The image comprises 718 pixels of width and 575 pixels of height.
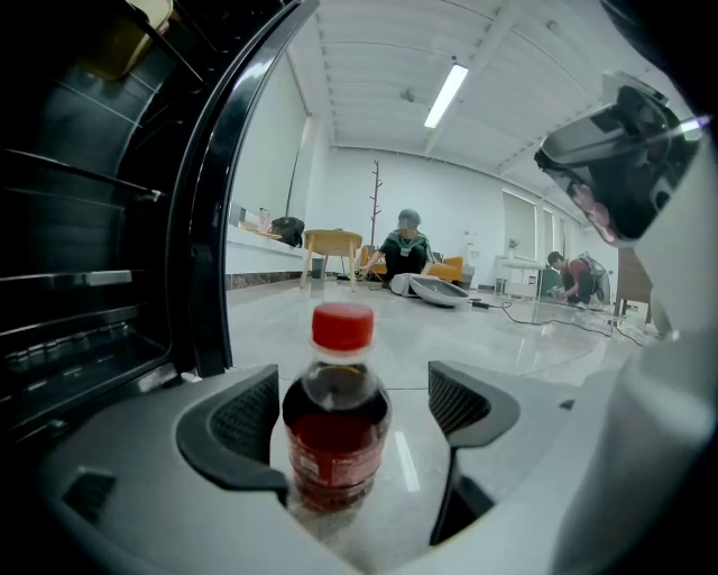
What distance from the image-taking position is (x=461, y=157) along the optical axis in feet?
9.749

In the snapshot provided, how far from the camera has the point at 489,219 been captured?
126.36 inches

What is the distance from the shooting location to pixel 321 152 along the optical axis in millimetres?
2428

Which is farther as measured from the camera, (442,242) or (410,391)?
(442,242)

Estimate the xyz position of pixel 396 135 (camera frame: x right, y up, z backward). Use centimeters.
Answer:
(80.9, 297.6, -275.7)

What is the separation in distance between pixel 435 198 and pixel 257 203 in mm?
3334

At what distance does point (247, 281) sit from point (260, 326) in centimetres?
81.6

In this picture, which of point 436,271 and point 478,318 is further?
point 436,271

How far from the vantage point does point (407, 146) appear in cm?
297.3

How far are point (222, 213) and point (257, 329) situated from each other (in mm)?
335

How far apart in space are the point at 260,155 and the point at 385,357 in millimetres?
1893

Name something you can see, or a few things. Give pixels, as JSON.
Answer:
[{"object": "label", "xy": [327, 461]}]

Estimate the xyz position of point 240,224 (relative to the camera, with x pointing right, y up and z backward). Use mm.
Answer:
(-891, 434, -1102)

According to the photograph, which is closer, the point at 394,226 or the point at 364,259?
the point at 364,259

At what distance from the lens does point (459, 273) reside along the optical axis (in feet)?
8.658

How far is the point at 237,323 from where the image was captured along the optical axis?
425 millimetres

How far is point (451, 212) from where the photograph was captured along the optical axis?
10.486 ft

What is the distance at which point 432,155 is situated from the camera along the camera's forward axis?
298.7 centimetres
